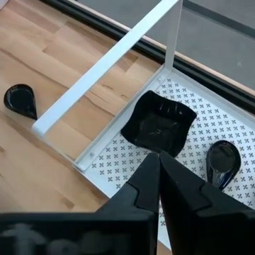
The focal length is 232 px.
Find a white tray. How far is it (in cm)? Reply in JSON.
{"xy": [249, 144], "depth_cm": 35.5}
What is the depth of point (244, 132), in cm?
36.3
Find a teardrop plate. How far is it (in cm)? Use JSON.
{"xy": [224, 159], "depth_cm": 33.7}
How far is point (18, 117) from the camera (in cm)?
38.4
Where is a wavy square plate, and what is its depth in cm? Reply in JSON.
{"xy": [156, 126], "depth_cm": 36.5}
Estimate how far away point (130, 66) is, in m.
0.42
